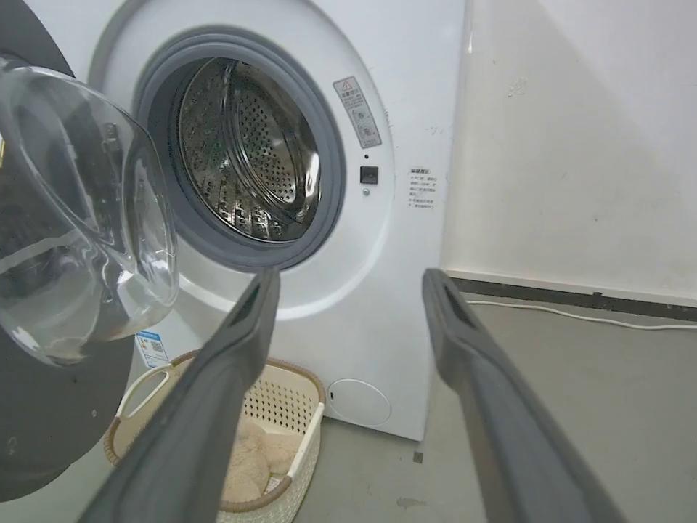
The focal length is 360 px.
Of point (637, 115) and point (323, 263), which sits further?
point (637, 115)

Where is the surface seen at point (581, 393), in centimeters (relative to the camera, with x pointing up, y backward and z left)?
(-26.8, -72.5, -47.4)

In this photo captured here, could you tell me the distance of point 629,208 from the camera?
827mm

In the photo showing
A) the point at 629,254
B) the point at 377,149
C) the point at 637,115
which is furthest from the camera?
the point at 629,254

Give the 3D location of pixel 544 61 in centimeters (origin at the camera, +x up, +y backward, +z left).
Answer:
(42.6, -75.0, -41.7)

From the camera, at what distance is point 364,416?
24.56 inches

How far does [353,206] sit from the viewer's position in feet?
1.530

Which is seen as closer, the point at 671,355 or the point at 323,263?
the point at 323,263

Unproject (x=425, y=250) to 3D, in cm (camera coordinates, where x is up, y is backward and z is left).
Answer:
(1.3, -44.1, -9.3)

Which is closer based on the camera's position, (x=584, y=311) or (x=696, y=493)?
(x=696, y=493)

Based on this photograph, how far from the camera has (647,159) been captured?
77.4 cm

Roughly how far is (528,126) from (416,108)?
57.9 centimetres

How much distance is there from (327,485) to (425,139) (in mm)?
550

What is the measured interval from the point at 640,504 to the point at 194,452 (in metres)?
0.754

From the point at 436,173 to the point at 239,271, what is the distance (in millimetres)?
353

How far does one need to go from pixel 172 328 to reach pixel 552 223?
0.902 metres

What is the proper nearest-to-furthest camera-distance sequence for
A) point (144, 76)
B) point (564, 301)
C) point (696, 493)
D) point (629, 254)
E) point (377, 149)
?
point (377, 149) → point (144, 76) → point (696, 493) → point (629, 254) → point (564, 301)

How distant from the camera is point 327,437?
657 millimetres

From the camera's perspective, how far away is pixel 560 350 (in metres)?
0.838

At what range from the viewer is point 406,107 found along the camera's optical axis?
1.226 feet

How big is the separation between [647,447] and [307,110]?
0.788 m

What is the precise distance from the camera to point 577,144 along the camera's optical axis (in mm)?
801

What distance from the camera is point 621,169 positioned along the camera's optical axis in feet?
2.614
